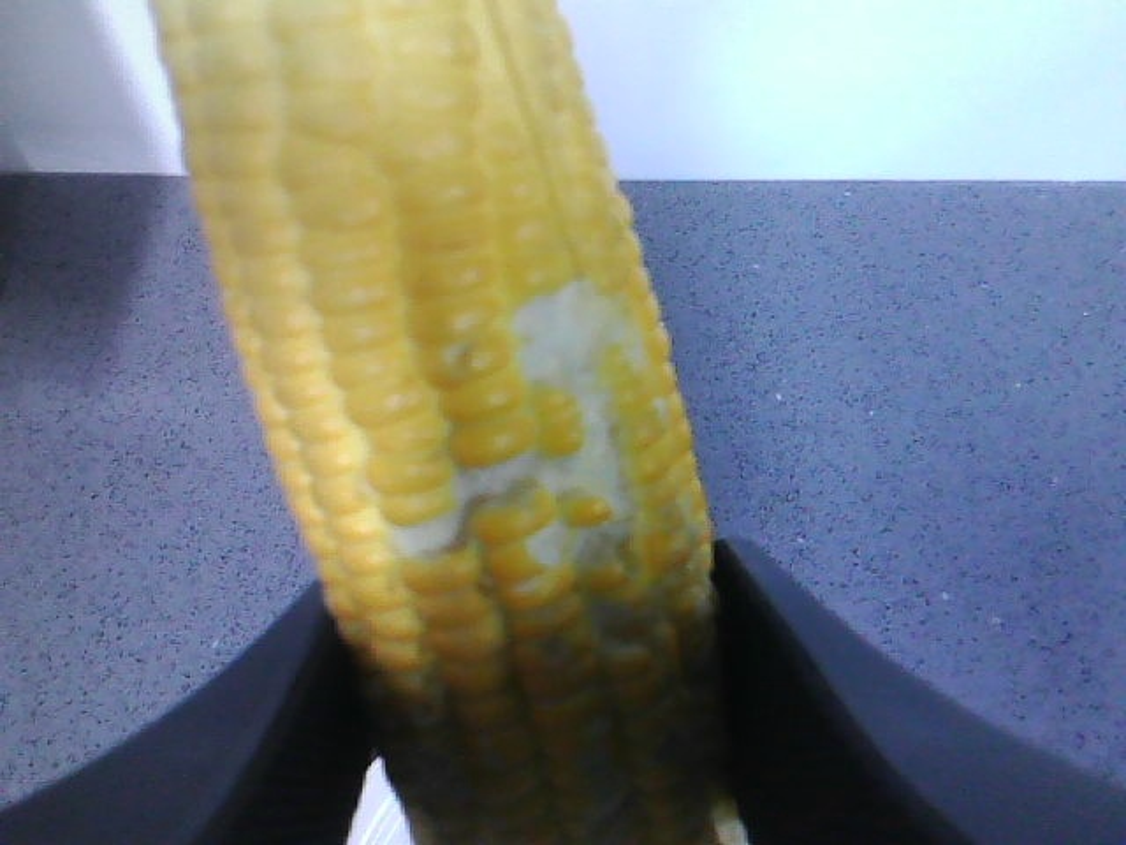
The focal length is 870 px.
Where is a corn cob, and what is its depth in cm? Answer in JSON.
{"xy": [451, 342], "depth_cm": 8.4}
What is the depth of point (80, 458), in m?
0.50
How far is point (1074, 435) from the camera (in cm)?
45.6
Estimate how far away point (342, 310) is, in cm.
8.3
